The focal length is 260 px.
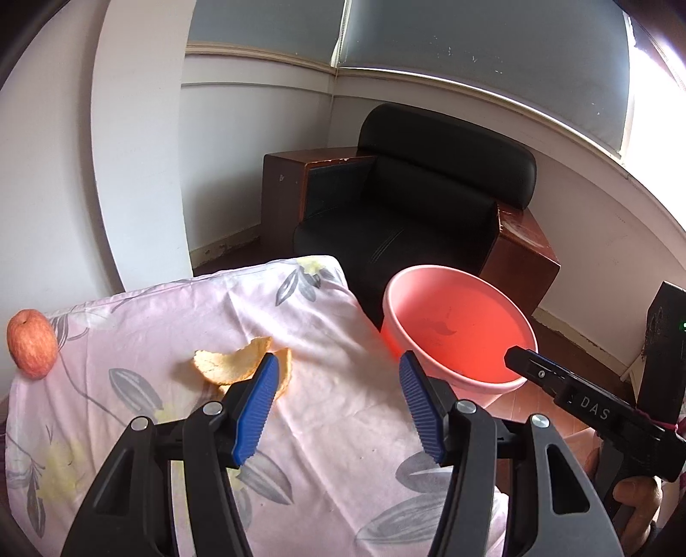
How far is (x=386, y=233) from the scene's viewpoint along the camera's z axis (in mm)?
818

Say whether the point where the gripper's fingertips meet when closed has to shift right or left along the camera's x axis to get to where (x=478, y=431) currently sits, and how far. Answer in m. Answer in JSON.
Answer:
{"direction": "right", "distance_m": 0.040}

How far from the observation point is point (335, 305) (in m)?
0.331

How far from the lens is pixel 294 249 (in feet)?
2.731

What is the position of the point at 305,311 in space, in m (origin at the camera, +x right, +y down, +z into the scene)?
(-0.044, 0.025, 0.320)

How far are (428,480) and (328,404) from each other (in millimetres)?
119

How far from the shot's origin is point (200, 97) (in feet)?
2.294

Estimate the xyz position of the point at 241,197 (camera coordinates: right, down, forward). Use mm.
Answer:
(-488, -457, 1176)

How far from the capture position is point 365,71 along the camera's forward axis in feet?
3.391

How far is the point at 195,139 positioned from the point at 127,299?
0.872m

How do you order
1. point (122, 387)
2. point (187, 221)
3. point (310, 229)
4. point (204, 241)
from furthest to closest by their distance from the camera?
1. point (204, 241)
2. point (187, 221)
3. point (310, 229)
4. point (122, 387)

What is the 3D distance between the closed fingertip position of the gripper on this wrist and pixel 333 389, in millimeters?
132

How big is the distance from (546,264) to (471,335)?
0.285m

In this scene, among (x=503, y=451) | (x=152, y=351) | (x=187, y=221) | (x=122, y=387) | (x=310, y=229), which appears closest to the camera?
(x=503, y=451)

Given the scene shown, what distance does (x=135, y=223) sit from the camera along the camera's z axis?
58.9 centimetres

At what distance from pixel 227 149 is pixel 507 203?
1194 millimetres

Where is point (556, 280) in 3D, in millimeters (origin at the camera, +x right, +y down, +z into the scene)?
(1116, -54, 1034)

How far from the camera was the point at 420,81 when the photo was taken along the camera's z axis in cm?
92.1

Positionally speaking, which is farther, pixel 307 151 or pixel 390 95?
pixel 390 95

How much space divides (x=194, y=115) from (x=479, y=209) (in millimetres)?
1167

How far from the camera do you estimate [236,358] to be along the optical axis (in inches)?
9.73

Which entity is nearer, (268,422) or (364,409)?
(268,422)

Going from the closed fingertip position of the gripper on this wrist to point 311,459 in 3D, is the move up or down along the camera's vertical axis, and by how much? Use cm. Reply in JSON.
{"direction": "down", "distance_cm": 10.6}

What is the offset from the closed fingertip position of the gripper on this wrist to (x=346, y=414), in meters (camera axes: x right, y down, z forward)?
(0.005, 0.080, 0.096)

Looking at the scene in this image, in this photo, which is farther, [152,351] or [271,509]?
[152,351]

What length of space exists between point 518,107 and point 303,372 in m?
1.286

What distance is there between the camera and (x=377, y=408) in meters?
0.234
